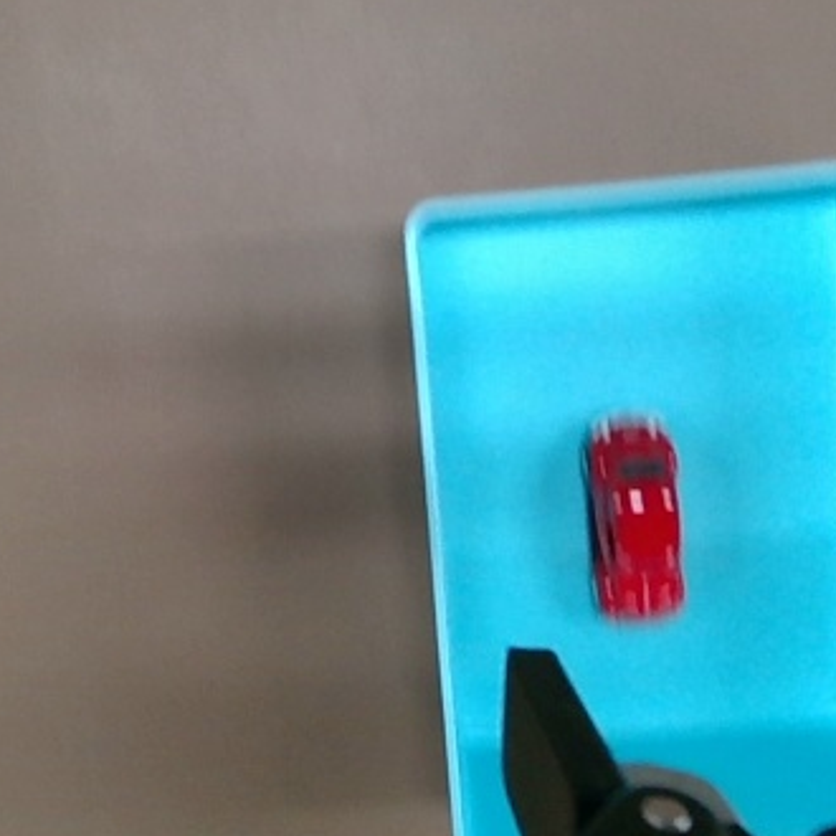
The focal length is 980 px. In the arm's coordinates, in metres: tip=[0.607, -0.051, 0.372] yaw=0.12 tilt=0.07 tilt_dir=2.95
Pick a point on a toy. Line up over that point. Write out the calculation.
Toy: at (629, 462)
Going straight down, the gripper lands at: (311, 362)
Offset right in the image ≈ 0.161 m
Offset up in the image ≈ -0.048 m
Image right, in the arm's axes = (cos(yaw), sin(yaw)) = (cos(0.12), sin(0.12)) = (0.993, 0.120)
Image up, in the arm's axes = (-sin(yaw), cos(yaw)) = (-0.120, 0.993)
Move = offset right * image right + offset up * image up = 0.161 * (0.993, 0.120) + (-0.048) * (-0.120, 0.993) = (0.166, -0.028) m
New position = tip + move = (0.607, -0.051) + (0.166, -0.028) = (0.773, -0.079) m
Distance to move = sqrt(0.166^2 + (-0.028)^2) = 0.168 m
Lined up to begin with (within 0.02 m)? 0.168 >= 0.02, so no
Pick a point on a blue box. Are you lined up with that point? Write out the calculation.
Blue box: at (776, 310)
Going straight down, the gripper lands at: (311, 362)
Offset right in the image ≈ 0.245 m
Offset up in the image ≈ 0.027 m
Image right, in the arm's axes = (cos(yaw), sin(yaw)) = (cos(0.12), sin(0.12)) = (0.993, 0.120)
Image up, in the arm's axes = (-sin(yaw), cos(yaw)) = (-0.120, 0.993)
Move = offset right * image right + offset up * image up = 0.245 * (0.993, 0.120) + 0.027 * (-0.120, 0.993) = (0.240, 0.056) m
New position = tip + move = (0.607, -0.051) + (0.240, 0.056) = (0.847, 0.005) m
Distance to move = sqrt(0.240^2 + 0.056^2) = 0.246 m
Lined up (within 0.02 m)? 0.246 >= 0.02, so no
